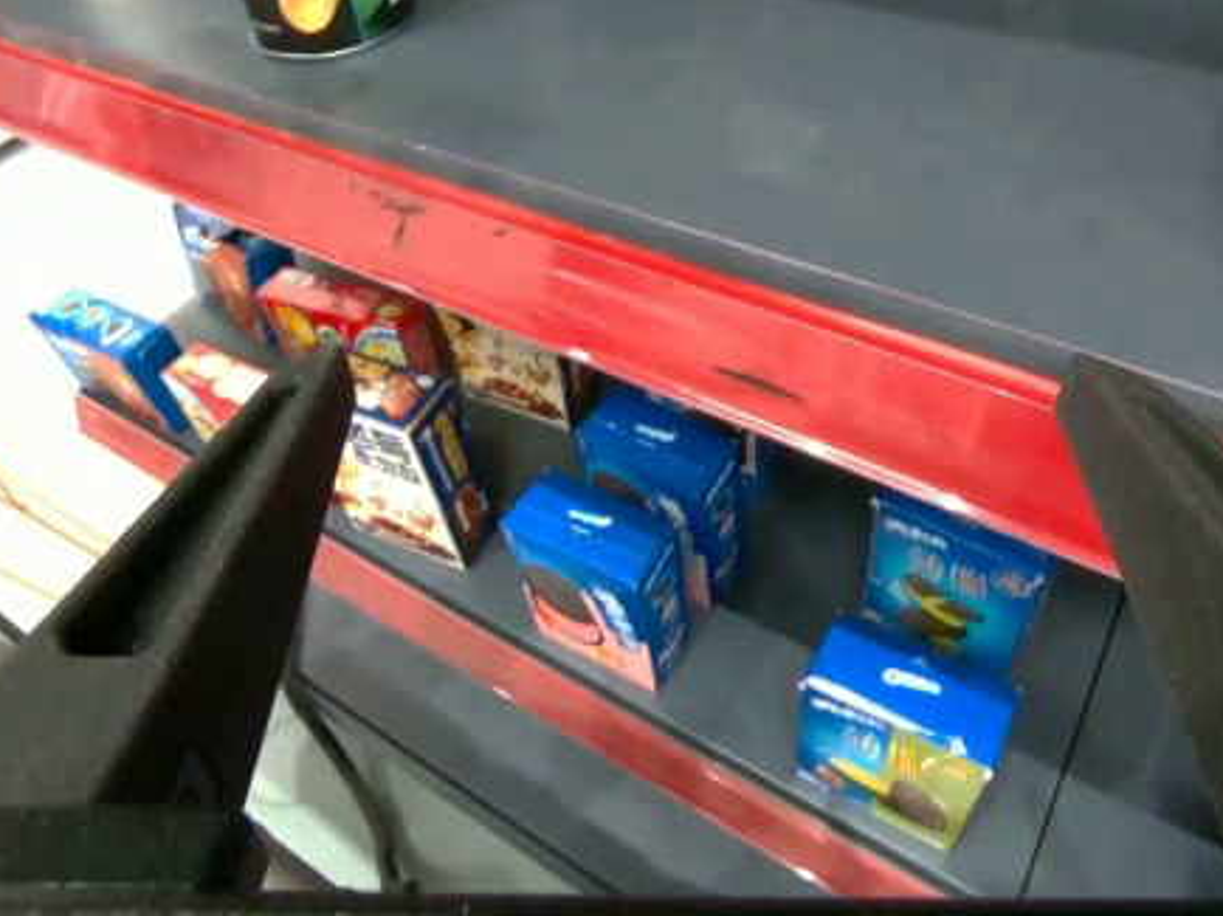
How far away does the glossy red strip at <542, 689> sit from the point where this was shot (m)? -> 0.625 meters
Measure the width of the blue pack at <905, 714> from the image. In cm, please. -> 9.4 centimeters
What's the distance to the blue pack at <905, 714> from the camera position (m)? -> 0.445 meters
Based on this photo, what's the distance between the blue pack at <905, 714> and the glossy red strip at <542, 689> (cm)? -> 27.0 centimeters
